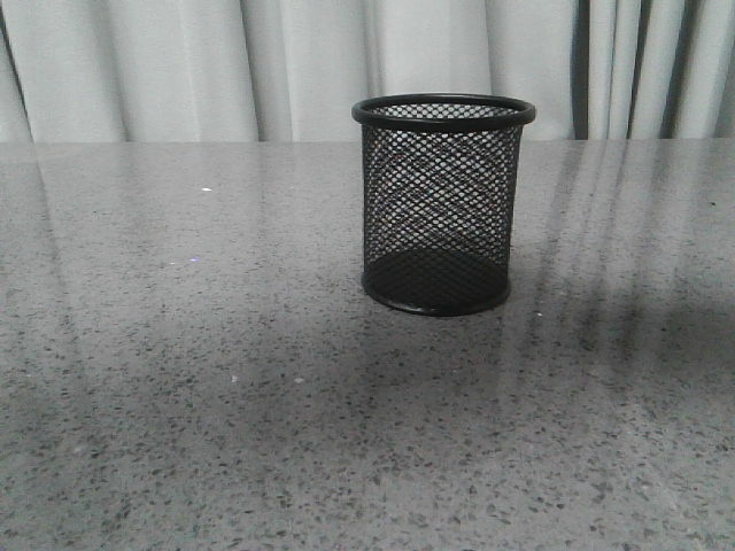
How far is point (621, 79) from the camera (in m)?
0.660
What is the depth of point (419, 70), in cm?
64.4
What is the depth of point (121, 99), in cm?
68.4
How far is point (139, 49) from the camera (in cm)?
67.7
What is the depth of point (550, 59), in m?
0.669
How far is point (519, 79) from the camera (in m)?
0.690
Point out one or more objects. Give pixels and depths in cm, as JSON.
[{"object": "black mesh pen bucket", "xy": [441, 177], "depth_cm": 25.3}, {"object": "grey-white curtain", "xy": [95, 70], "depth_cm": 64.0}]
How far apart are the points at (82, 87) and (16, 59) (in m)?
0.080
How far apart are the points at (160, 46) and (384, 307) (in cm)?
54.4
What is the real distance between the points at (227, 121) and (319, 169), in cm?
12.0
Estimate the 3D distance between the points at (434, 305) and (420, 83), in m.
0.441
